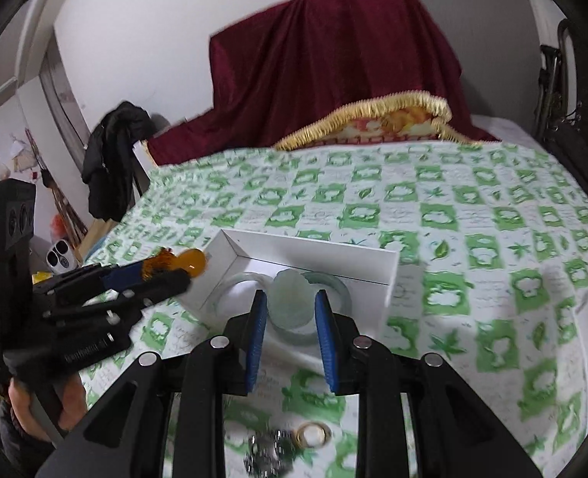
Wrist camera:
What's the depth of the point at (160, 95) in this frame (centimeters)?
78.8

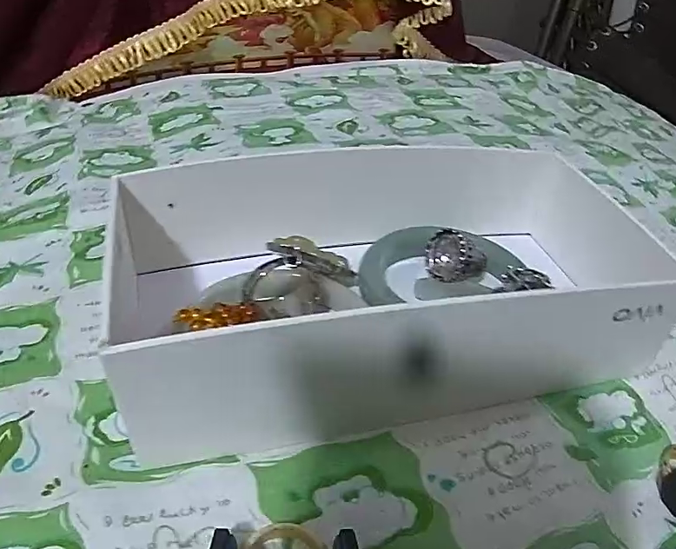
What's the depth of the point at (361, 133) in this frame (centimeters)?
32.6

